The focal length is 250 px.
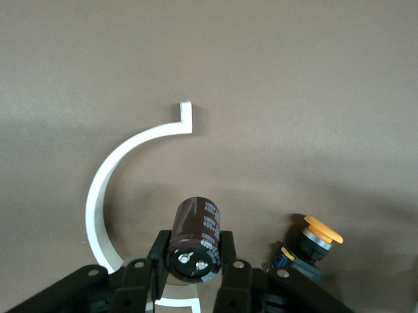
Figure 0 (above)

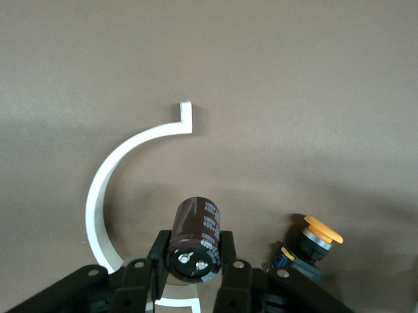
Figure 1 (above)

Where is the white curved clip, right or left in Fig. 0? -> left
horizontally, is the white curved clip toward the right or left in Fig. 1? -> left
